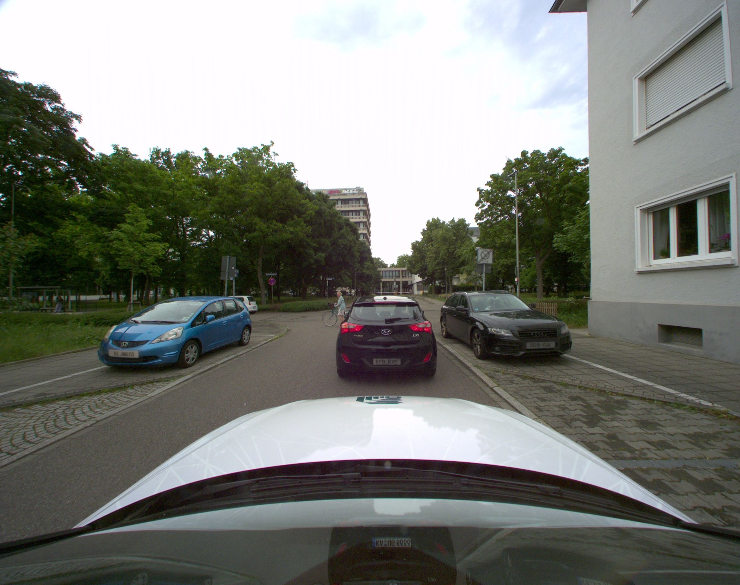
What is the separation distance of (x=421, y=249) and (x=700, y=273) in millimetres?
44063

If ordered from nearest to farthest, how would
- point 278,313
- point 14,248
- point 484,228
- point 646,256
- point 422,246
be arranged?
point 646,256
point 14,248
point 278,313
point 484,228
point 422,246

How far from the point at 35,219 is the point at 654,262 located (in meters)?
30.7

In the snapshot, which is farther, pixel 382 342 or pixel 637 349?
pixel 637 349

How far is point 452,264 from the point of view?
137ft

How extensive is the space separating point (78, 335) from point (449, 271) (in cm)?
3902

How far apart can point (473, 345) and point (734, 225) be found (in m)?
4.91

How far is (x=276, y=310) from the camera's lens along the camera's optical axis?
23845 mm

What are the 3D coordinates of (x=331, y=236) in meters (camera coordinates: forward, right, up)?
(30.57, -4.86, 5.94)

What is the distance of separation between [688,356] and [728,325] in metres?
0.82

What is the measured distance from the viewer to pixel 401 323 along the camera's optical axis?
456 cm

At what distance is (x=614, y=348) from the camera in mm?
6336

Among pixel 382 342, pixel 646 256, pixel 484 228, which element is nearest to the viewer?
pixel 382 342

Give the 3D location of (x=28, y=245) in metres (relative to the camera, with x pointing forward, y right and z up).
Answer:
(7.52, -9.40, 1.20)

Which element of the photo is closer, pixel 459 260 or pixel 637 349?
pixel 637 349

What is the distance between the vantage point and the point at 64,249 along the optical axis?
3054 centimetres

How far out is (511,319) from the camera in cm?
550

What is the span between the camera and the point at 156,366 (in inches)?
219

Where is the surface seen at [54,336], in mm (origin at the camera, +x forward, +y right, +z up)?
(7898, -9142, -1289)

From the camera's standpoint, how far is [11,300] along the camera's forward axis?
24.1ft

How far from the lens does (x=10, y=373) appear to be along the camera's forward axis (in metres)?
5.53

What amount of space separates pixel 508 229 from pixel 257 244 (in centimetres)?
2136

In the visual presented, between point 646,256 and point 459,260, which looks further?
point 459,260
